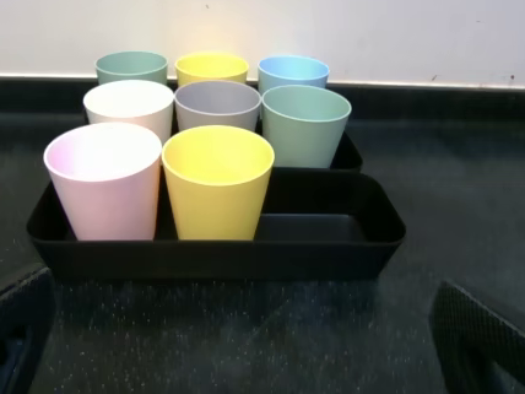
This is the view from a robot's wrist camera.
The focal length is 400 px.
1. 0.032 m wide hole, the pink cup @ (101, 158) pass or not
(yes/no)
no
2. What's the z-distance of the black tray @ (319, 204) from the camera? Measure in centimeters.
33.7 cm
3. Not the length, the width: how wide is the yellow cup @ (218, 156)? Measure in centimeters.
6.3 cm
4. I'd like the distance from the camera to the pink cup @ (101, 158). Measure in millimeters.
287 mm
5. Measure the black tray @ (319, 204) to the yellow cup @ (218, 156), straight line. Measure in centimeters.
10.2 cm
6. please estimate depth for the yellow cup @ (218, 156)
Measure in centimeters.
29.7 cm
